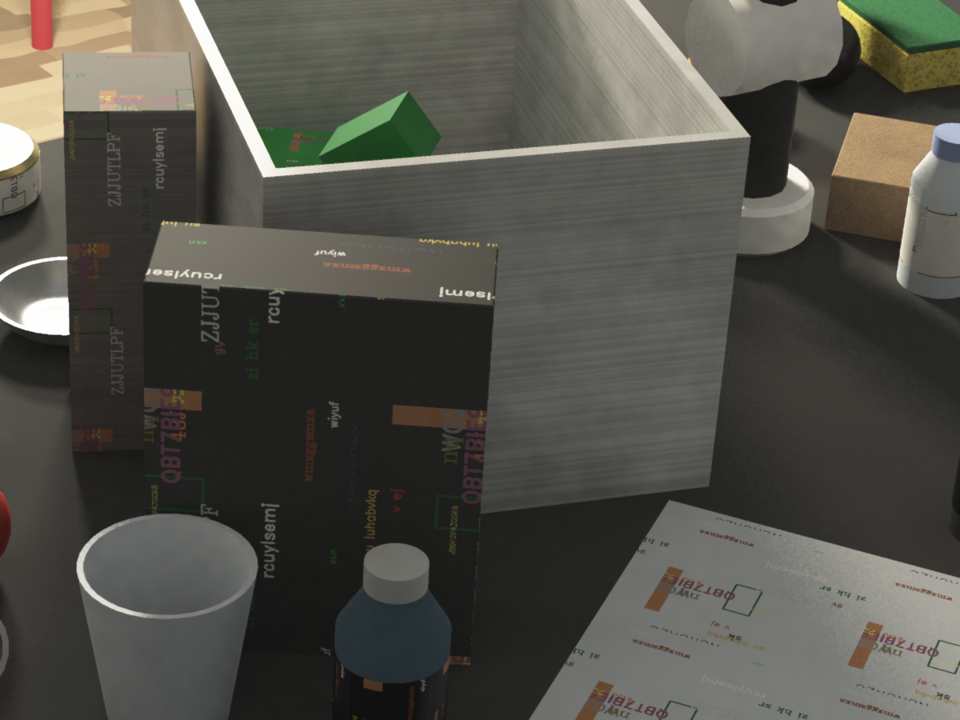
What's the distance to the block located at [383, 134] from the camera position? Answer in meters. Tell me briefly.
1.49 m.
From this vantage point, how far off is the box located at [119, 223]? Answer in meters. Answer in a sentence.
That's 1.45 m.
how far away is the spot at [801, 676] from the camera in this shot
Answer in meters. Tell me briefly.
Approximately 1.38 m.
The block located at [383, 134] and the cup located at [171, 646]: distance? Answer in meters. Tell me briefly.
approx 0.36 m
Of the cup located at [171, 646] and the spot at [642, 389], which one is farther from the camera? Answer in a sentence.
The spot at [642, 389] is the farther one.
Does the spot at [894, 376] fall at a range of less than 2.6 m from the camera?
yes
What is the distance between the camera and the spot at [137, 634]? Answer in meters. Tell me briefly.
About 1.25 m from the camera.
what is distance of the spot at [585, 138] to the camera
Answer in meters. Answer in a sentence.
It's 1.65 m away.
